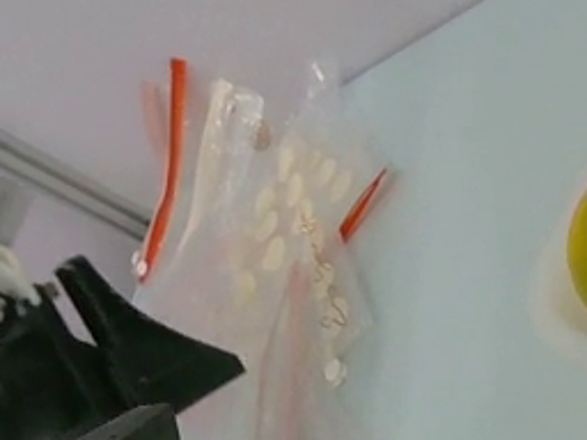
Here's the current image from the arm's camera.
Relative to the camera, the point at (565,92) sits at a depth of 54.5 centimeters.
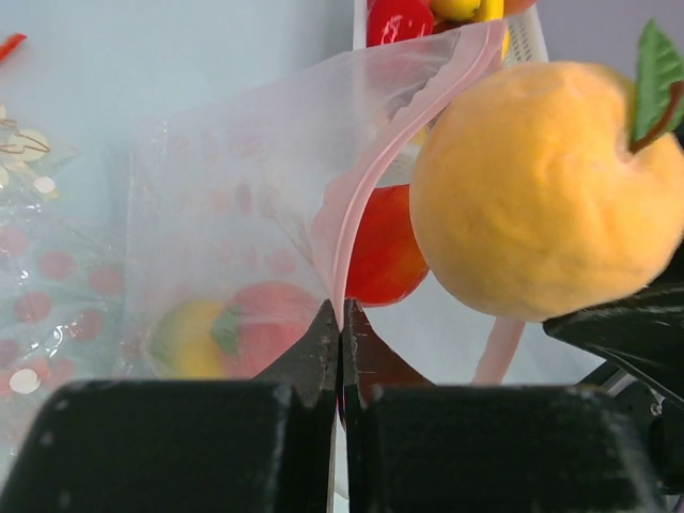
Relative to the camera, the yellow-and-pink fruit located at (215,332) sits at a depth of 33.3 centimeters.
